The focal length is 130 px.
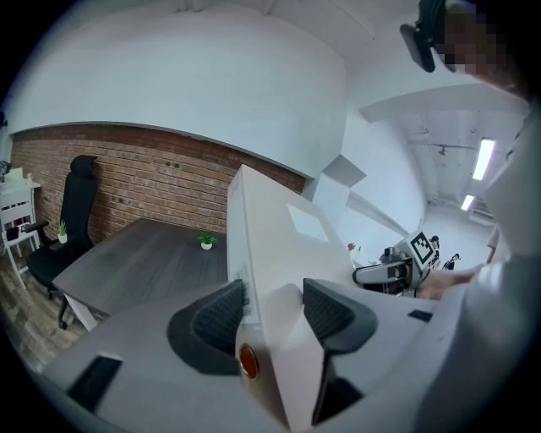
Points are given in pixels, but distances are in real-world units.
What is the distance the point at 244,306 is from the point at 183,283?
50.8 cm

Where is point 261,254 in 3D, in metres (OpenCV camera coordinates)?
(-0.007, 0.031, 0.102)

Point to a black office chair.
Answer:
(77, 203)

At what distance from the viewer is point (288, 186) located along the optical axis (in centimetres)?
111.8

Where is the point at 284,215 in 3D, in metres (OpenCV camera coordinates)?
(0.016, -0.002, 0.141)

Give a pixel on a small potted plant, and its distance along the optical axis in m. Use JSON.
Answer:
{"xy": [207, 243], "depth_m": 0.700}

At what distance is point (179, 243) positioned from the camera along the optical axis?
25.96 inches

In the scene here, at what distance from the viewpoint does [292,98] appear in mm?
786

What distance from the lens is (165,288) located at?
0.353m

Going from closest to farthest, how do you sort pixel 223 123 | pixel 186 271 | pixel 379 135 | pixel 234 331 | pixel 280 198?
pixel 234 331 → pixel 280 198 → pixel 186 271 → pixel 223 123 → pixel 379 135

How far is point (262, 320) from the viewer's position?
72 mm

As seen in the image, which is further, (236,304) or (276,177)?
(276,177)

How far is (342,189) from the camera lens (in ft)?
3.554

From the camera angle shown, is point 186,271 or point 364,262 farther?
point 364,262

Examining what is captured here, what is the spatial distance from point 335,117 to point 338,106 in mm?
139

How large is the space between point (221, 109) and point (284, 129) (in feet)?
1.527

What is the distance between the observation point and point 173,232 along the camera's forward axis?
75.6cm

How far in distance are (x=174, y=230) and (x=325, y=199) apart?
1209 mm

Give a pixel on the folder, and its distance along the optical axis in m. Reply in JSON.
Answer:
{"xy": [280, 246], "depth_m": 0.115}

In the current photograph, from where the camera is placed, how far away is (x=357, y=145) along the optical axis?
833mm
